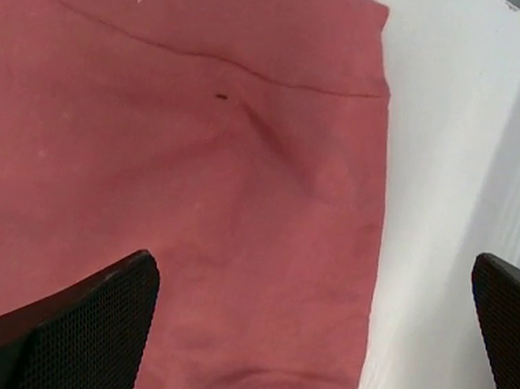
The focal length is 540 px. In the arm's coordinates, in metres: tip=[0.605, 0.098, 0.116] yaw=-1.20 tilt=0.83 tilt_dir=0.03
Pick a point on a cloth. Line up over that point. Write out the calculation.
Cloth: pixel (106, 88)
Going straight down, the gripper lands at: (241, 218)
Offset right in the image ≈ -0.053 m
Offset up in the image ≈ 0.053 m
Image right, in the arm's axes = (cos(yaw), sin(yaw)) = (cos(-1.20), sin(-1.20)) = (0.362, -0.932)
Image up, in the arm's axes = (-sin(yaw), cos(yaw)) = (0.932, 0.362)
Move = offset right × image right + offset up × image up = -0.053 × (0.362, -0.932) + 0.053 × (0.932, 0.362) = (0.030, 0.069) m
Goal = tip + move = (0.605, 0.098) + (0.030, 0.069) = (0.635, 0.167) m
Length of the move = √(0.030² + 0.069²) = 0.075 m
Lined up already (within 0.02 m)? 0.075 ≥ 0.02, so no
